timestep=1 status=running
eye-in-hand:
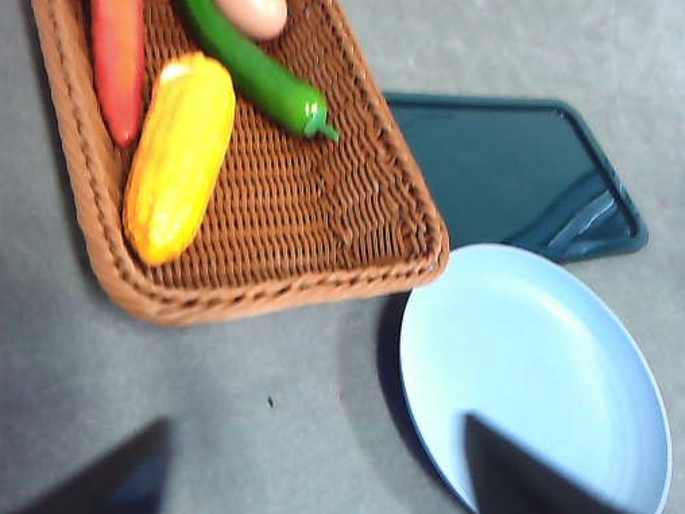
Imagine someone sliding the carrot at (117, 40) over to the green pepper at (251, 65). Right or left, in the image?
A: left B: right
B
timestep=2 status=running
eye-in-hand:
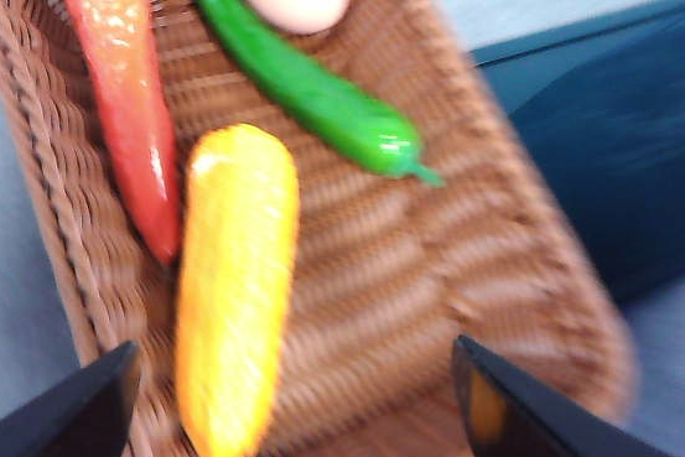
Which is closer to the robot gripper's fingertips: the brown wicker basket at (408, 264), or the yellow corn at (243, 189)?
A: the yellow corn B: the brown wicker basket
A
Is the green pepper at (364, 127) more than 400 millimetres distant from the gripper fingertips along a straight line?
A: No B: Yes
A
